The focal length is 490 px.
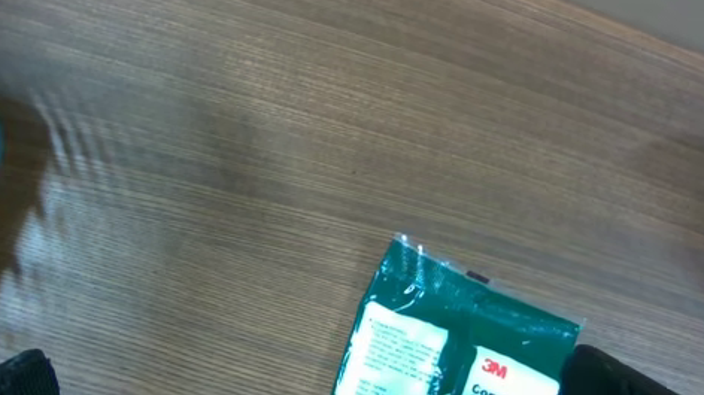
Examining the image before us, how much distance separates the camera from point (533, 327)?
31.5 cm

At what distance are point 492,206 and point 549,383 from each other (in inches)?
4.69

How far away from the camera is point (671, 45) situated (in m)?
0.438

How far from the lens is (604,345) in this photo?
34.0 cm

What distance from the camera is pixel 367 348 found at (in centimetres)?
28.6

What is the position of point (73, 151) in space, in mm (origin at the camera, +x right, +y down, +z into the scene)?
(-174, -29, 288)

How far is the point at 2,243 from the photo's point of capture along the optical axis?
26.1 cm

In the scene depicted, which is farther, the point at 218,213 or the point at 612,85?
the point at 612,85

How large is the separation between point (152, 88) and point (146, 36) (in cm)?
4.1

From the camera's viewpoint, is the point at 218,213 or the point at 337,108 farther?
the point at 337,108

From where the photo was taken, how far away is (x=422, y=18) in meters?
0.383

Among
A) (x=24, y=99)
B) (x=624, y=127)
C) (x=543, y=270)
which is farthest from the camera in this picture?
(x=624, y=127)

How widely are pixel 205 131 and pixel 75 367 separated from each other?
0.526ft

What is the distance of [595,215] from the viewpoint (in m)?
0.369

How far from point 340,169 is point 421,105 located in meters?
0.081

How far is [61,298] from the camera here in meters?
0.261

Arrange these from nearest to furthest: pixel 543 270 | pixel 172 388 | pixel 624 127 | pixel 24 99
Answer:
pixel 172 388 → pixel 24 99 → pixel 543 270 → pixel 624 127

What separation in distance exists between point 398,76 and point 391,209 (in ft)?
0.336

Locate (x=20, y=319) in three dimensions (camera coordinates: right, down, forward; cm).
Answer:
(-18.6, 6.8, 25.3)

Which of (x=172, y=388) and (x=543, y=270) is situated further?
(x=543, y=270)

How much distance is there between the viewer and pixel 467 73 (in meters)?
0.378

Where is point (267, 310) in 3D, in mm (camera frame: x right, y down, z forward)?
(-52, 69, 290)

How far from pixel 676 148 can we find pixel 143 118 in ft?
1.330
